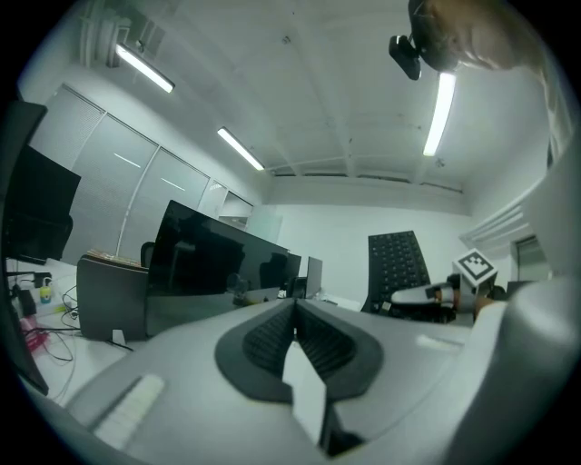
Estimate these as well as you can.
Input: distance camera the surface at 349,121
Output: 190.8 centimeters
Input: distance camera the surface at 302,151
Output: 296.6 centimeters
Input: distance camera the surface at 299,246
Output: 308.7 centimeters
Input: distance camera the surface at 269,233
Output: 335.3 centimeters
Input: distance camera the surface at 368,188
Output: 292.2 centimeters
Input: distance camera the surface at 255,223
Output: 354.6 centimeters
